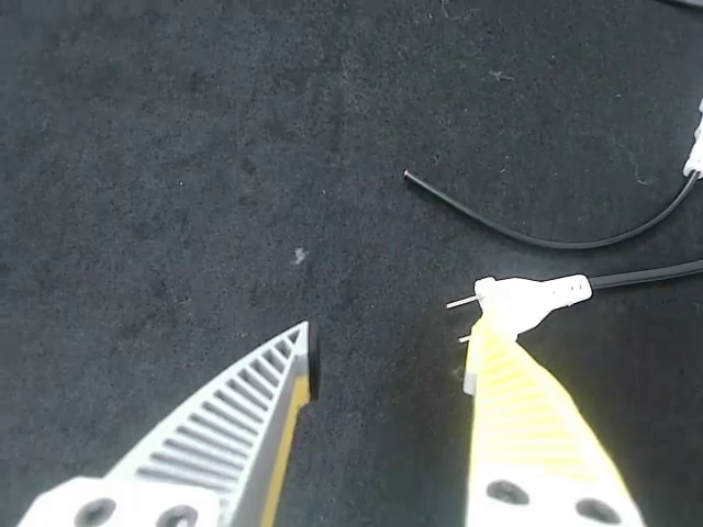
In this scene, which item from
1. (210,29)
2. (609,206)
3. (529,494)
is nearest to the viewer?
(529,494)

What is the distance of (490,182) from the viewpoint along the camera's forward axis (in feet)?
0.64

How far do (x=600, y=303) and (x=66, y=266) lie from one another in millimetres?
199

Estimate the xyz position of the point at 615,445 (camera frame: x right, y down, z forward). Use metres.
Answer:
(0.094, 0.064, 0.171)

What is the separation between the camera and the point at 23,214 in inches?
7.63

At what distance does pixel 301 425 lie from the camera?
0.17 meters

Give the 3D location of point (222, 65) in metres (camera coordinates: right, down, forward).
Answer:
(-0.049, -0.081, 0.210)

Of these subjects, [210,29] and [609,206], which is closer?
[609,206]

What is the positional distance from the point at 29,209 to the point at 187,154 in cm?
6.4

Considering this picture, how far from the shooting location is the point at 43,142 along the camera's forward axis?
0.20 meters

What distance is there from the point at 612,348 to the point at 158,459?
6.32 inches

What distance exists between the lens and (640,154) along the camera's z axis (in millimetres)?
200

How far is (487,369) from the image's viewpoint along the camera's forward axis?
11.4cm

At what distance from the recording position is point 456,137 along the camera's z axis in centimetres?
20.1

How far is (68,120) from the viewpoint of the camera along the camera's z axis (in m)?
0.20

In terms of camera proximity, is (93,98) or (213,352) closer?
(213,352)

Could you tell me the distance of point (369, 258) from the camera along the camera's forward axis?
188mm

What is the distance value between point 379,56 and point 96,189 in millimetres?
127

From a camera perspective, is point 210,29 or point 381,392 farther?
point 210,29

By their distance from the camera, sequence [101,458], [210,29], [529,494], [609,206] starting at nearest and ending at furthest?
1. [529,494]
2. [101,458]
3. [609,206]
4. [210,29]

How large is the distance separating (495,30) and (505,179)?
0.07m

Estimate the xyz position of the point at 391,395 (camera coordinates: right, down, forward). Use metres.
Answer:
(0.018, 0.049, 0.175)
